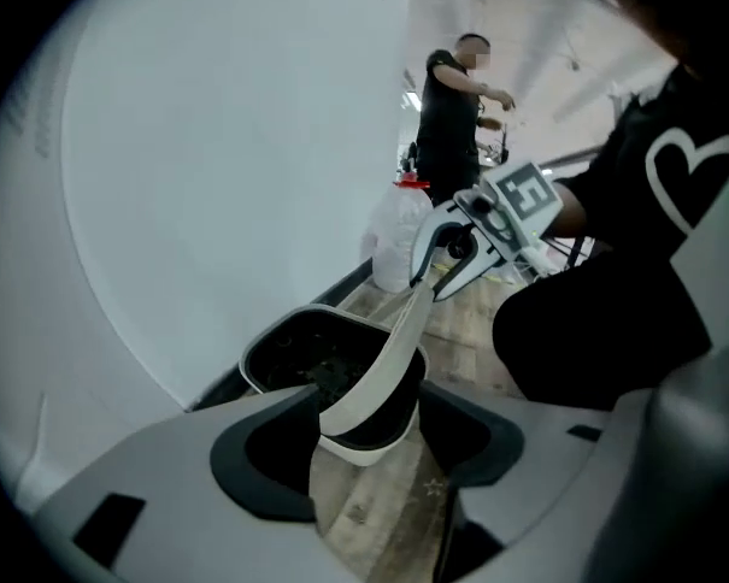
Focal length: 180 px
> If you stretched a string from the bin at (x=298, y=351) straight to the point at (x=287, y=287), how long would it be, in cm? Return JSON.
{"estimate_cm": 21.7}
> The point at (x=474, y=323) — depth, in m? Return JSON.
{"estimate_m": 0.668}
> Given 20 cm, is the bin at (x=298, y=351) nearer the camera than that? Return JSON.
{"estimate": false}
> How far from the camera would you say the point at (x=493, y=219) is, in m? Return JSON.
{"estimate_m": 0.171}
